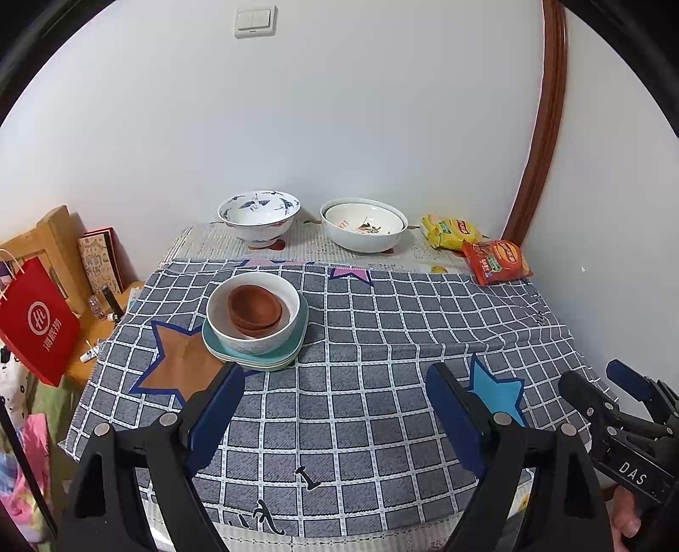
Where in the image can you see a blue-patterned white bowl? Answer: (259, 217)
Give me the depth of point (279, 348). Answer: about 31.2 cm
